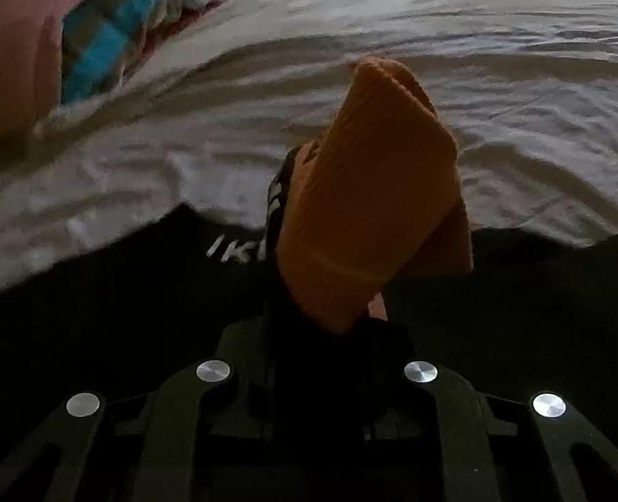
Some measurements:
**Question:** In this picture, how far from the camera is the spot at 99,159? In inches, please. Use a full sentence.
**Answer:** From the viewpoint of this photo, the spot at 99,159 is 18.7 in away.

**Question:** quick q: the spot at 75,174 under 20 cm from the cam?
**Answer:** no

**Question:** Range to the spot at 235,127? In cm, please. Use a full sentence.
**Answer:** Relative to the camera, the spot at 235,127 sits at a depth of 44.0 cm.

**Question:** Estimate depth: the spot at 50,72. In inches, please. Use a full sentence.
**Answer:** The spot at 50,72 appears at a camera distance of 20.2 in.

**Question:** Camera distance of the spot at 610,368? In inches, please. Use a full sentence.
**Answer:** Measured from the camera, the spot at 610,368 is 5.3 in away.

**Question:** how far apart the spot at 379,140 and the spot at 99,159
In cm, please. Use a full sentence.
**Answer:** In the real scene, the spot at 379,140 and the spot at 99,159 are separated by 49.4 cm, point to point.

